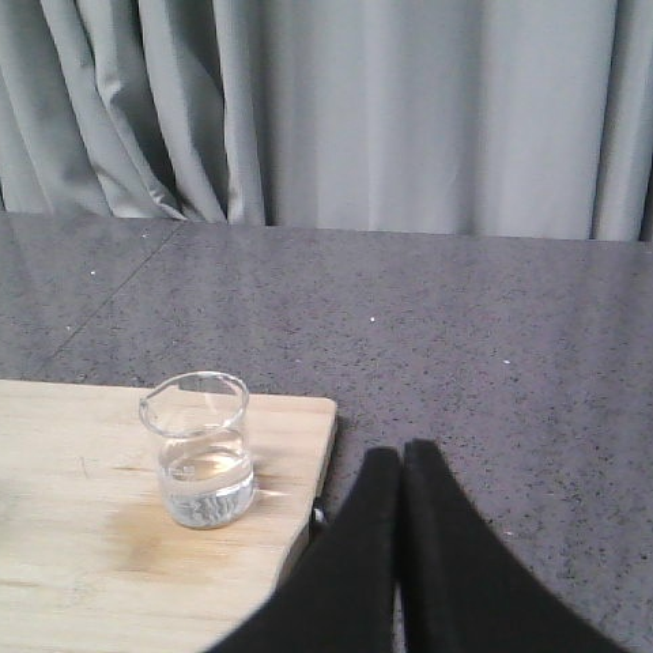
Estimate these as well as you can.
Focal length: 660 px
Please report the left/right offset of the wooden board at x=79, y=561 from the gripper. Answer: Left: 5.8 inches.
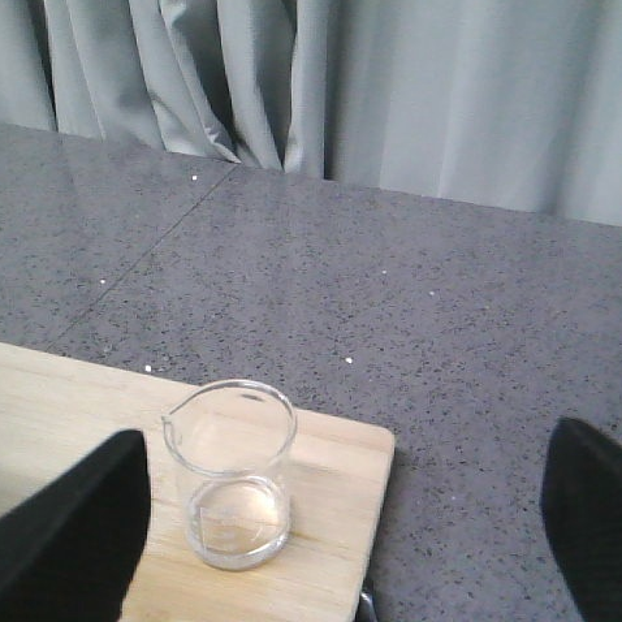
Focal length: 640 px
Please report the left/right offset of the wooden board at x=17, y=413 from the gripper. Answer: Left: 6.4 inches.
